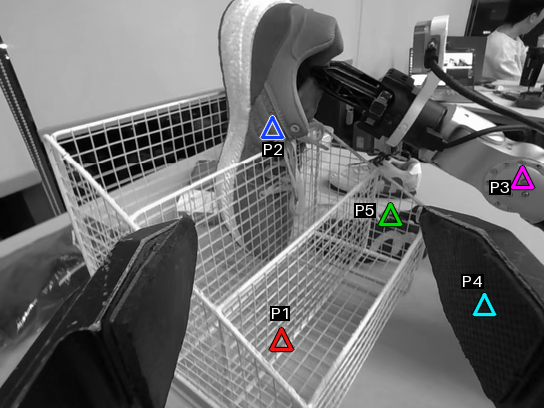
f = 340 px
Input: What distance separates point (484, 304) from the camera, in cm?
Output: 7.0 cm
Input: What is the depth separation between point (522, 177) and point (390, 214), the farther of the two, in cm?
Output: 15.6 cm
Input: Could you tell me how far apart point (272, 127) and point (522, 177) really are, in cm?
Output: 20.3 cm
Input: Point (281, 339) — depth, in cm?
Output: 32.4 cm
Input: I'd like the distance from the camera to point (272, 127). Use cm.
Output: 28.2 cm
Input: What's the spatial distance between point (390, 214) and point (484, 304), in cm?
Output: 36.3 cm
